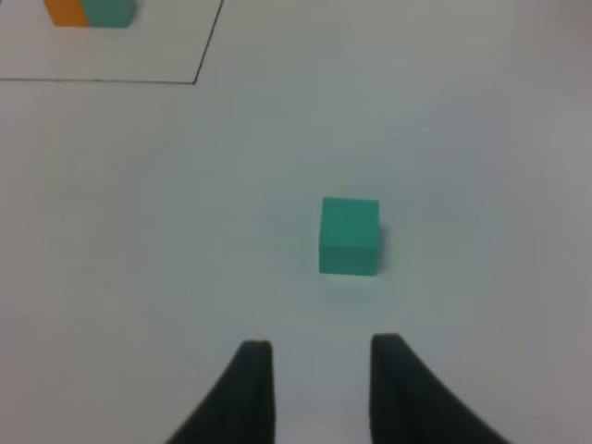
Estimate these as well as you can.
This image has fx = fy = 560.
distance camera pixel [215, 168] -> 47 cm.
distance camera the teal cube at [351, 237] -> 38 cm.
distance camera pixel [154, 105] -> 52 cm.
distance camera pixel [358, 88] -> 52 cm.
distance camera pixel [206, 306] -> 39 cm.
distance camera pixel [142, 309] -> 39 cm.
